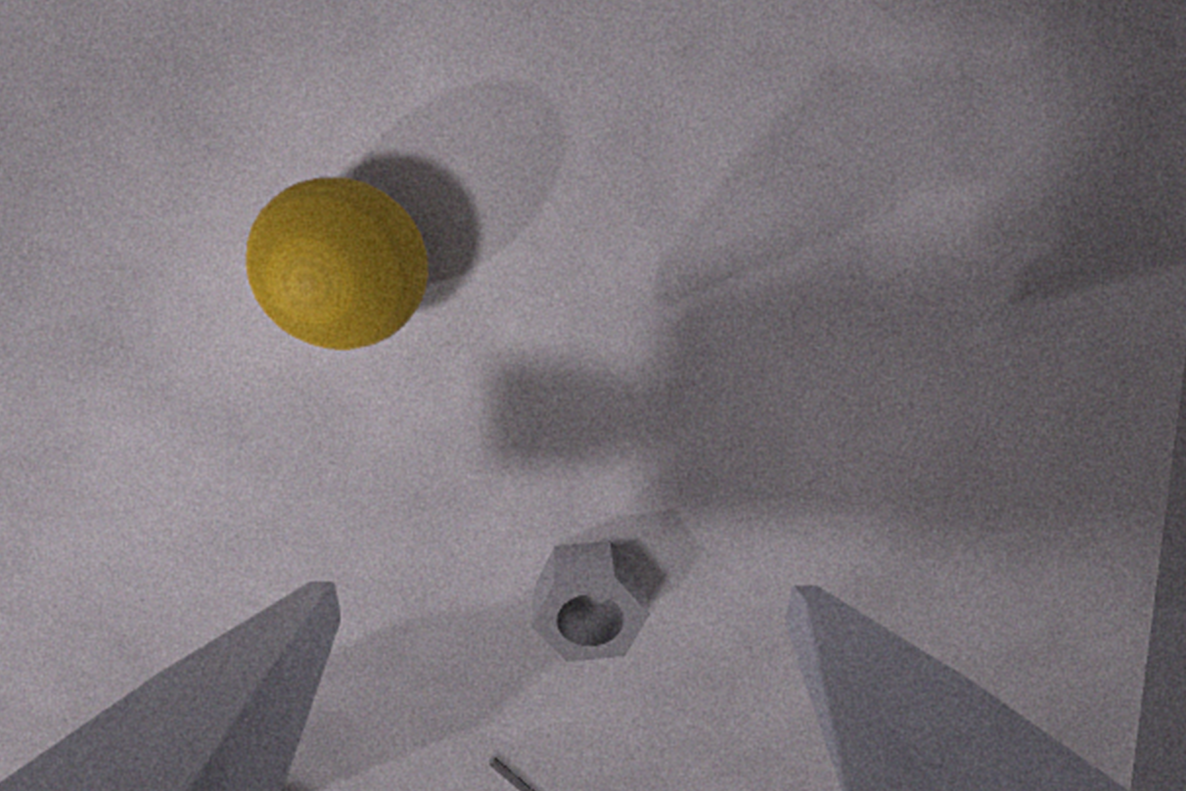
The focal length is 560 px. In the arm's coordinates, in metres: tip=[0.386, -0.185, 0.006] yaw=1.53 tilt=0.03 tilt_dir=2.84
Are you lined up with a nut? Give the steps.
Nut: at (590, 621)
Where the gripper would land: (560, 442)
Gap right in the picture ≈ 0.010 m
Gap up in the picture ≈ -0.065 m
Picture right, in the arm's axes = (cos(yaw), sin(yaw)) = (cos(1.53), sin(1.53)) = (0.041, 0.999)
Picture up, in the arm's axes = (-sin(yaw), cos(yaw)) = (-0.999, 0.041)
Move = gap right · picture right + gap up · picture up = 0.010 · (0.041, 0.999) + (-0.065) · (-0.999, 0.041) = (0.065, 0.007) m
Target = tip + move = (0.386, -0.185) + (0.065, 0.007) = (0.451, -0.178) m
Length of the move = √(0.065² + 0.007²) = 0.065 m
Lined up (within 0.02 m)? 0.065 ≥ 0.02, so no
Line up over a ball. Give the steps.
Ball: at (337, 263)
Where the gripper would land: (560, 442)
Gap right in the picture ≈ -0.046 m
Gap up in the picture ≈ 0.061 m
Picture right, in the arm's axes = (cos(yaw), sin(yaw)) = (cos(1.53), sin(1.53)) = (0.041, 0.999)
Picture up, in the arm's axes = (-sin(yaw), cos(yaw)) = (-0.999, 0.041)
Move = gap right · picture right + gap up · picture up = -0.046 · (0.041, 0.999) + 0.061 · (-0.999, 0.041) = (-0.063, -0.043) m
Target = tip + move = (0.386, -0.185) + (-0.063, -0.043) = (0.323, -0.228) m
Length of the move = √((-0.063)² + (-0.043)²) = 0.076 m
Lined up to begin with (within 0.02 m)? 0.076 ≥ 0.02, so no
